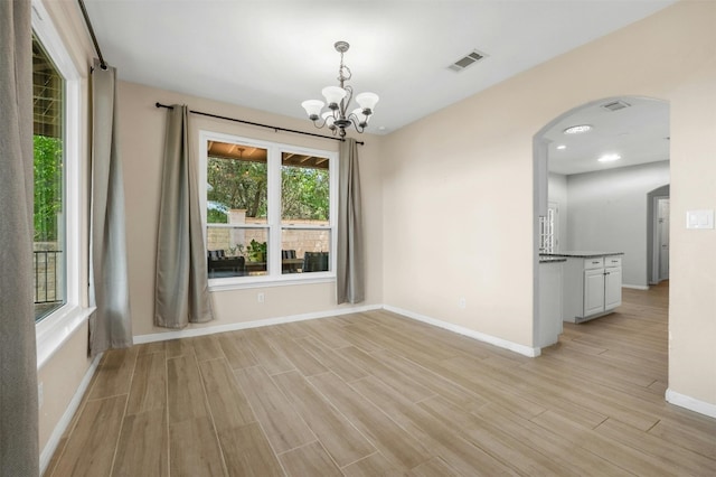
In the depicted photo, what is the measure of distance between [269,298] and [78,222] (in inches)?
88.8

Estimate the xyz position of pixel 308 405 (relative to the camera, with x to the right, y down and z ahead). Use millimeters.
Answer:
(-353, 1185, 2303)

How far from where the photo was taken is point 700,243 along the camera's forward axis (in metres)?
2.19

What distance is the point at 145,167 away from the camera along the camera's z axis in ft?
11.9

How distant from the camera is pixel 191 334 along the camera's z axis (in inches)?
151

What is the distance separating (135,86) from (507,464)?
4.70 metres

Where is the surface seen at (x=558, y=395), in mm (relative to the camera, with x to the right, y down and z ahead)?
(1500, 1174, 2428)

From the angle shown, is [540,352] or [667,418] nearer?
[667,418]

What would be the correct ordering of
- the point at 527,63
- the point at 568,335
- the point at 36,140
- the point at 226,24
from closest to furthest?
the point at 36,140
the point at 226,24
the point at 527,63
the point at 568,335

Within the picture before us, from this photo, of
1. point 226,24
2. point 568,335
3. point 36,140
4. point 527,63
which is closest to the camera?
point 36,140

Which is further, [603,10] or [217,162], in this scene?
[217,162]

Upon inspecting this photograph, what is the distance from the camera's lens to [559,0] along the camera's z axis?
2.29 meters

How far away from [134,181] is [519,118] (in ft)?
13.7

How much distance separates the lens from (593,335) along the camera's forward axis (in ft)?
12.9

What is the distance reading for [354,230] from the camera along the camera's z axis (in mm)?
4883

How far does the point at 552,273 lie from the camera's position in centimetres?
361

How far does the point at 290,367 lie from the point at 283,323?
1.53 m

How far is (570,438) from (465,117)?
3315 millimetres

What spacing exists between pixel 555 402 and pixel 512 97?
285 cm

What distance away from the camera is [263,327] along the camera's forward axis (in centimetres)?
423

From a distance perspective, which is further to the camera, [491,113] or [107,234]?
[491,113]

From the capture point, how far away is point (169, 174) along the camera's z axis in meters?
3.64

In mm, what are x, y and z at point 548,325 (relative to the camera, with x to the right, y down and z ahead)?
(2054, 934, 3500)
